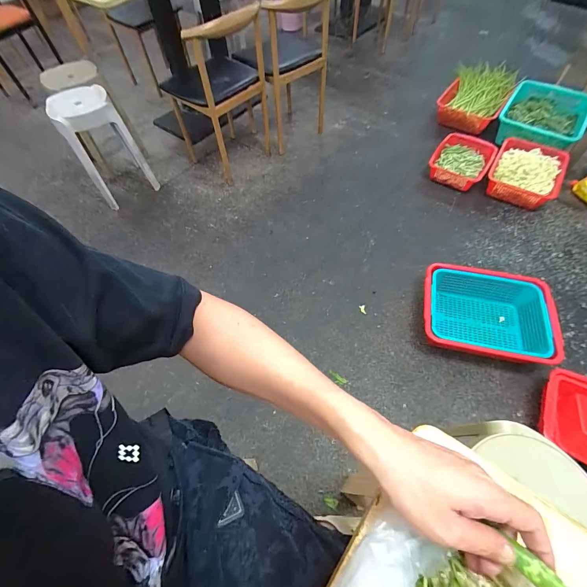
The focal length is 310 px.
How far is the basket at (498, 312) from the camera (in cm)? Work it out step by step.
Edge pixels: (428, 301), (553, 327)
Real span ≈ 47.3 cm
Span in the image = √((553 - 428)² + (327 - 301)²) = 128 px
Depth = focal length · real span / span in the image = 310 · 47.3 / 128 = 114.6 cm
